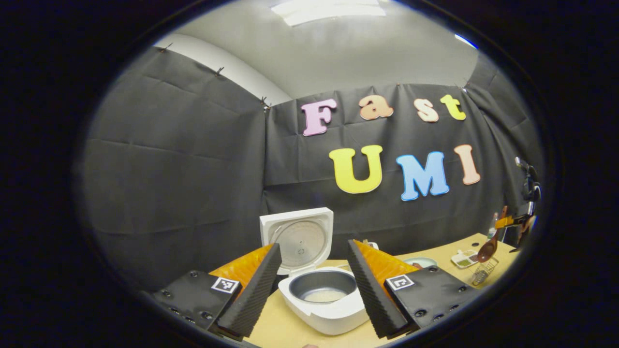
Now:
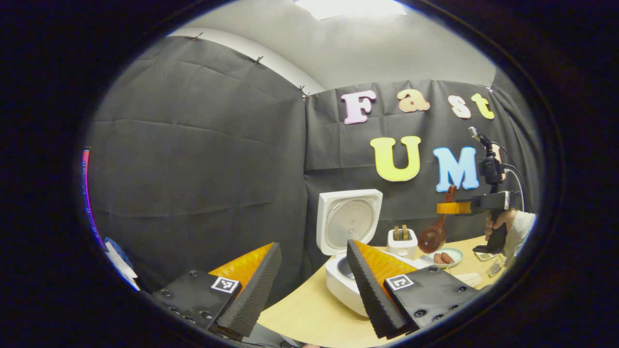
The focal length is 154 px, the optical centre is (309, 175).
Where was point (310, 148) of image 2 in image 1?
[269, 162]
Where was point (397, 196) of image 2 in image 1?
[359, 208]
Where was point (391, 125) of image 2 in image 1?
[352, 135]
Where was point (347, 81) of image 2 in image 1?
[312, 90]
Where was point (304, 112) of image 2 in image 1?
[264, 125]
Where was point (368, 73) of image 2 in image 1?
[335, 81]
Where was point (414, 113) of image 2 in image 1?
[376, 120]
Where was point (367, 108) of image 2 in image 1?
[327, 118]
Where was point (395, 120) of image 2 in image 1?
[356, 129]
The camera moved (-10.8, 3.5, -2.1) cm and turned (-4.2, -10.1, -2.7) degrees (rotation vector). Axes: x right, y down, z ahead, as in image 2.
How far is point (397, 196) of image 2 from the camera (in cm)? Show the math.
Same point in image 1: (359, 208)
Lens distortion: too large to triangulate
Estimated depth ≈ 86.1 cm
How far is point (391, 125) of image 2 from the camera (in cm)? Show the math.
Same point in image 1: (352, 135)
Lens distortion: too large to triangulate
Estimated depth ≈ 92.3 cm
